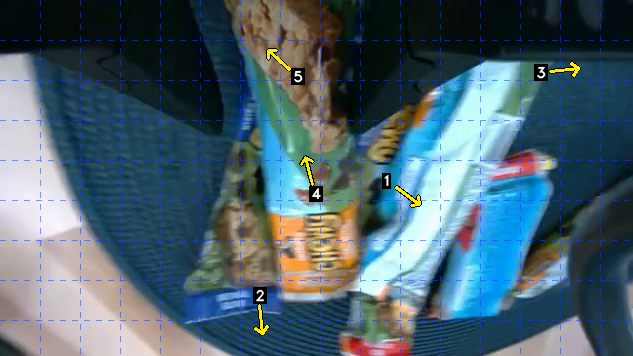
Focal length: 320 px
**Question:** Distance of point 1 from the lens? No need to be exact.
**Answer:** About 124 millimetres

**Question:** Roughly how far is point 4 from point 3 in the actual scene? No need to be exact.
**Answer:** About 134 millimetres

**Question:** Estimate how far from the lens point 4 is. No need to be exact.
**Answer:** About 98 millimetres

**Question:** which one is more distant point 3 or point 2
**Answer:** Point 2

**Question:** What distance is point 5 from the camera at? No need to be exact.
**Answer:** About 86 millimetres

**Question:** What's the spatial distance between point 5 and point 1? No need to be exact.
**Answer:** About 79 millimetres

